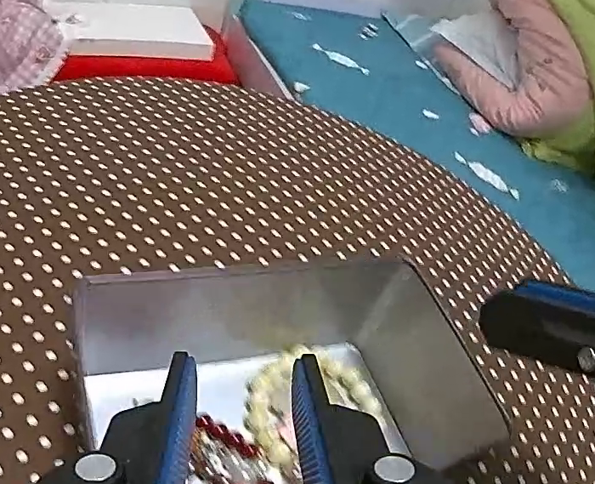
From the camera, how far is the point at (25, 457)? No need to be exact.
178 mm
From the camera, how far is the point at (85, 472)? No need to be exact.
71 mm
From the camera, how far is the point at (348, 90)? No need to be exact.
1218 mm
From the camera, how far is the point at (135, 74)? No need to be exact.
1235 mm
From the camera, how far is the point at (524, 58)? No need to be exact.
1265 mm
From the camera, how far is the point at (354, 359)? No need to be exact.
258 mm
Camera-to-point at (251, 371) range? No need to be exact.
240 mm
